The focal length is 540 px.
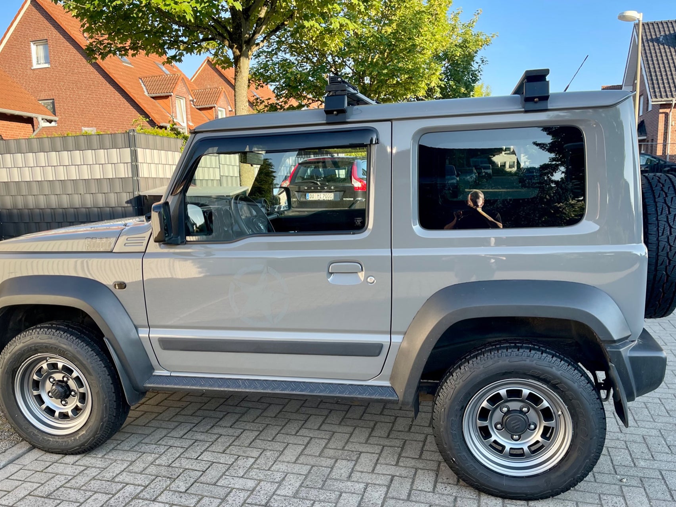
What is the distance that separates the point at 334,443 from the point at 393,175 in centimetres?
184

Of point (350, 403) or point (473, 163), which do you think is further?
point (350, 403)

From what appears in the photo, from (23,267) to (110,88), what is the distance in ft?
77.5

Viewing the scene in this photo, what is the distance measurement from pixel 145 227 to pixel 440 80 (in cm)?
1653

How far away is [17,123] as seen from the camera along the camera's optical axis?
730 inches

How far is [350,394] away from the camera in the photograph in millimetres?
3041

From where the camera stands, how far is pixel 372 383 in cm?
308

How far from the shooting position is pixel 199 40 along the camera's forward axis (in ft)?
26.4

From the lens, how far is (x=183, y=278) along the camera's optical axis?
321 cm

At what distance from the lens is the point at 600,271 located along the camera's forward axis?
268cm

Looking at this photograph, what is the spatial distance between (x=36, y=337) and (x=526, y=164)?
312cm

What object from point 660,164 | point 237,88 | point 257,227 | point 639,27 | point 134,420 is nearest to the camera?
point 257,227

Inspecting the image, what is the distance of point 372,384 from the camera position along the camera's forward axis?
3.08 metres

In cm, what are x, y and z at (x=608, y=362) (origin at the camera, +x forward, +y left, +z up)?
(273, -138, -56)

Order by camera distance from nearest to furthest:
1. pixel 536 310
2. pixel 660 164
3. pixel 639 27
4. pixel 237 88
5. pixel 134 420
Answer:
1. pixel 536 310
2. pixel 134 420
3. pixel 237 88
4. pixel 639 27
5. pixel 660 164

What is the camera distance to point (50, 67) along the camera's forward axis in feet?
82.5

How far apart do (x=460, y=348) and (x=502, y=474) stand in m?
0.71

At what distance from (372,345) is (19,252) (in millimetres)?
2397

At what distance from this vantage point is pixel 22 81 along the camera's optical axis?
25.8 metres

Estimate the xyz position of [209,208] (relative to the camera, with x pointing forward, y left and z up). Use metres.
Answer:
(3.27, 0.78, 0.27)

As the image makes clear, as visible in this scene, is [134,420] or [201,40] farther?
[201,40]

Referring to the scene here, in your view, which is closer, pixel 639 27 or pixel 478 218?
pixel 478 218

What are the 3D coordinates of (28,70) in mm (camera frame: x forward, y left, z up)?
(25518, 14658, 8683)
